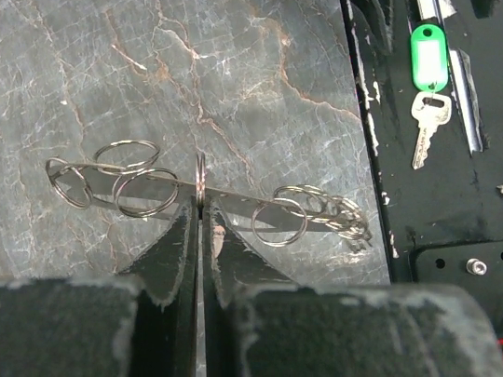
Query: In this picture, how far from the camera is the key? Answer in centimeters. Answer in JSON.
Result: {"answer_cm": 27.1}
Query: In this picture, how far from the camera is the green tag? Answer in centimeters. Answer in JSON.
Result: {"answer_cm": 27.5}
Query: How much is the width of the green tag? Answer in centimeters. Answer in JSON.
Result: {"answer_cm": 2.3}
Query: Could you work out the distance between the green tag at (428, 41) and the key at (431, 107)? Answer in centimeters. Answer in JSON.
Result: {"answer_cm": 4.6}
